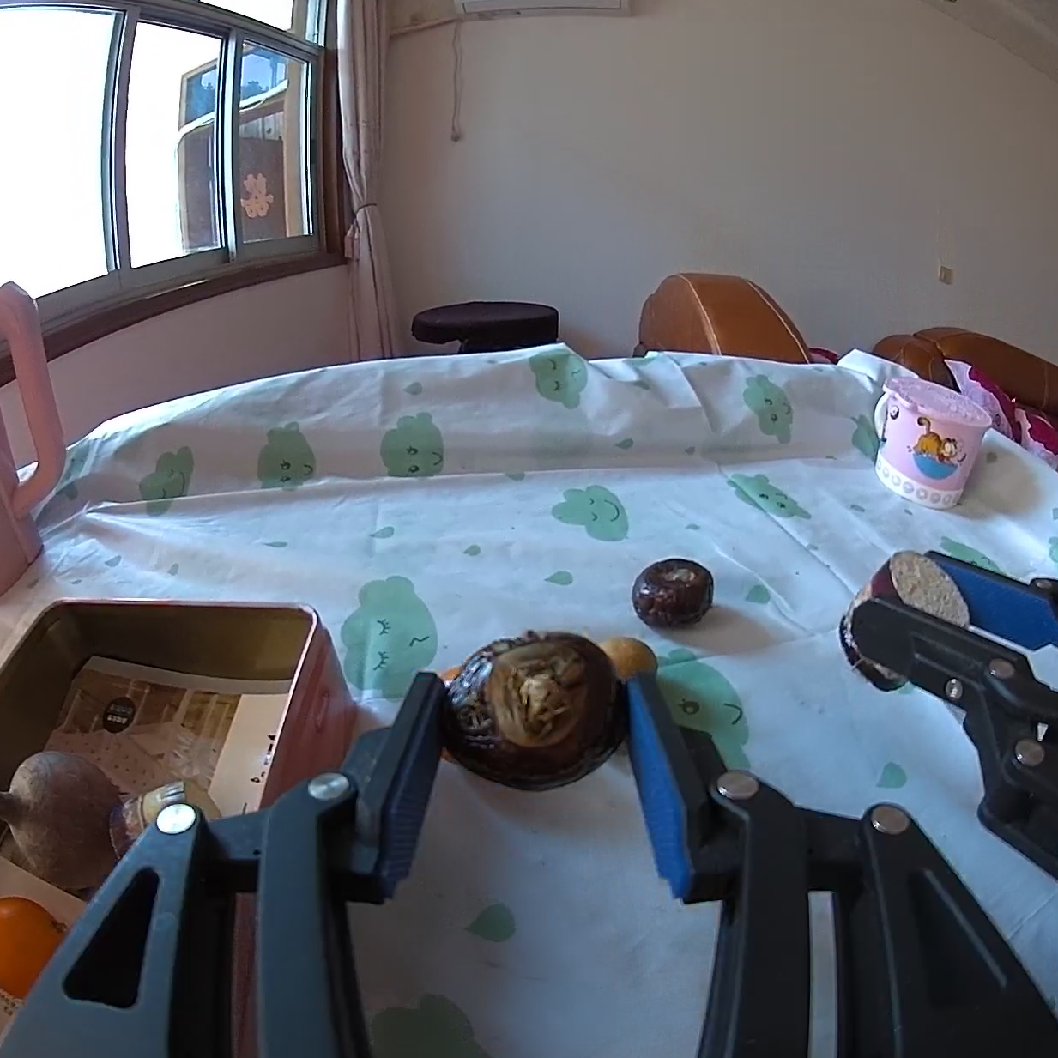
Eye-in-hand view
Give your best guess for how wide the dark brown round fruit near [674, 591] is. 3.6 cm
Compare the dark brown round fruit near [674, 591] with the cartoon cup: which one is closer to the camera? The dark brown round fruit
